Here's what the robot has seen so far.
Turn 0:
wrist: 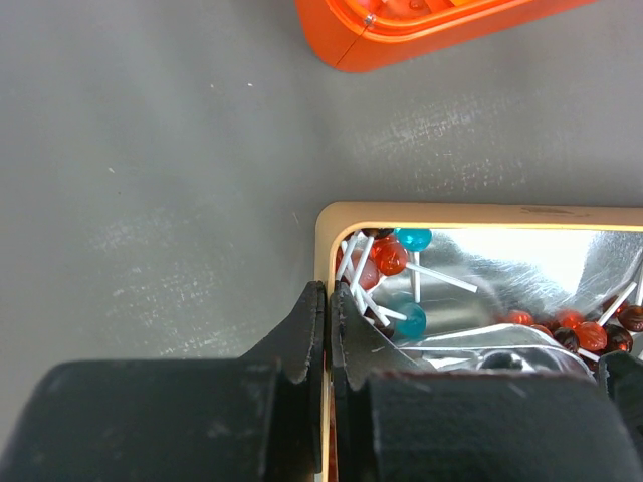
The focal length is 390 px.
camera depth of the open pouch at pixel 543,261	6.9 in
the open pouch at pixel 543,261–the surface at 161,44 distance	7.2 in
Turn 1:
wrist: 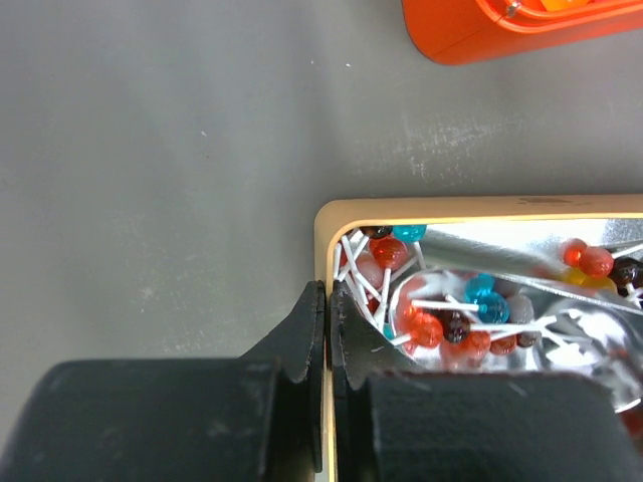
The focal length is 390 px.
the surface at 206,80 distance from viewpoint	6.1 in
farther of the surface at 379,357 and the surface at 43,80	the surface at 43,80
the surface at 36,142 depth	6.0 in
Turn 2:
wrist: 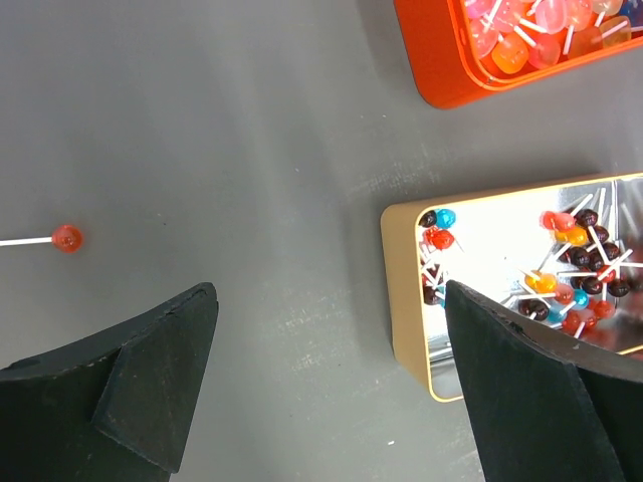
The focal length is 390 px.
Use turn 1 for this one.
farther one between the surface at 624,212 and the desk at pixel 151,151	the desk at pixel 151,151
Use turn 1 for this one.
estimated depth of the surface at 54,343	6.7 in
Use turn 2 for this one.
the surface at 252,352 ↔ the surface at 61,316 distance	4.3 in
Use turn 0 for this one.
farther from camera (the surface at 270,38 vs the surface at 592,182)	the surface at 592,182
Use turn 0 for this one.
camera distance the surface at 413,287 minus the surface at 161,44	1.0 in
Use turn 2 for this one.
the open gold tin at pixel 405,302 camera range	9.3 in
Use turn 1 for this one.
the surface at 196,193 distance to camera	6.5 in
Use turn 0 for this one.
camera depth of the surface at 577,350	6.7 in
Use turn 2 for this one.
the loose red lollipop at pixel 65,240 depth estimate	8.1 in
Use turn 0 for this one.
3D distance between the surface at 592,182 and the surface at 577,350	3.1 in
